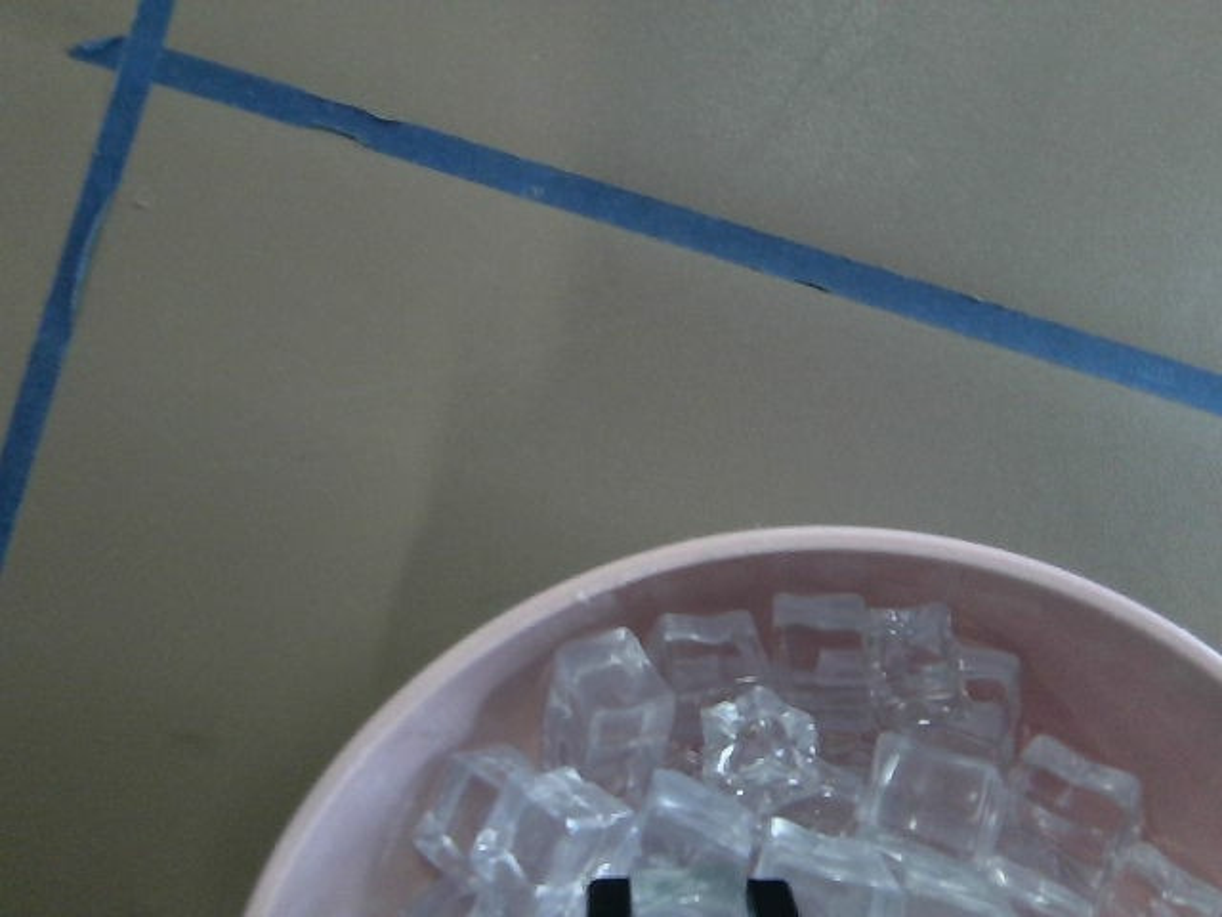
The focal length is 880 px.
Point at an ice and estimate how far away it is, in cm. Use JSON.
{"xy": [608, 715], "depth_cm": 19.0}
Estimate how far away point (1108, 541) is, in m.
0.230
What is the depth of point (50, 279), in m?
0.240
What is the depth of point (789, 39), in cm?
23.2
